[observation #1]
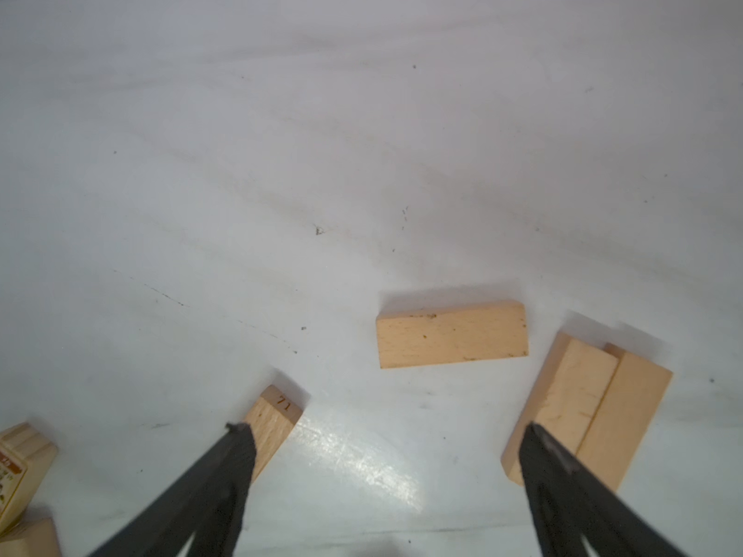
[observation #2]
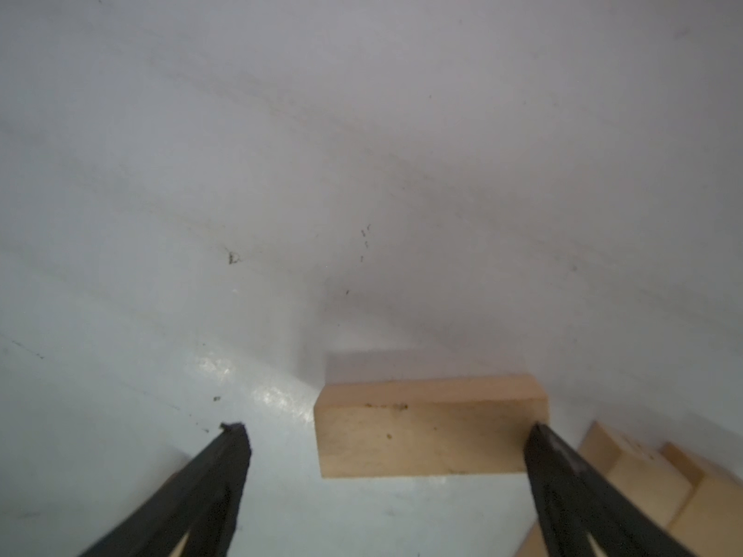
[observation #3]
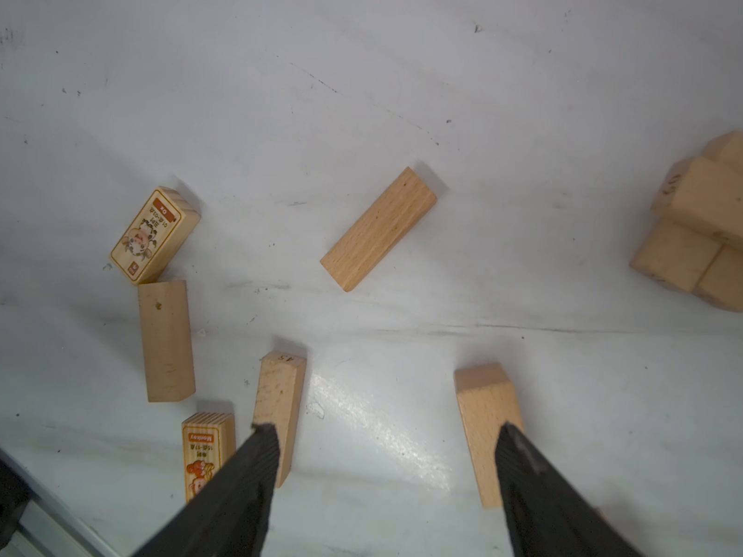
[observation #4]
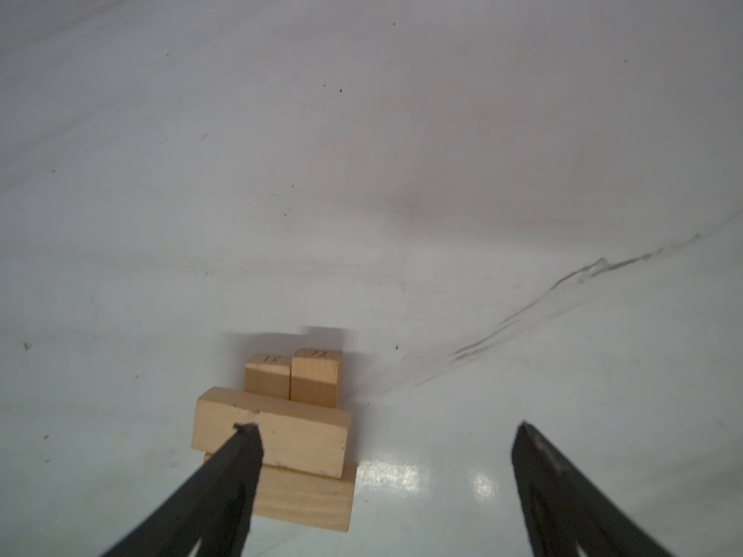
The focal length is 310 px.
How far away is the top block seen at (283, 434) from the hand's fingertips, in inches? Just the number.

3.0

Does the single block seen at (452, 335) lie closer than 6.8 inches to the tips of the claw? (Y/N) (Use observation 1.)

Y

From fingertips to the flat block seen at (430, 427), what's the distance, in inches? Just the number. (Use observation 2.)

0.7

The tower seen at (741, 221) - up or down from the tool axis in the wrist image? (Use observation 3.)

up

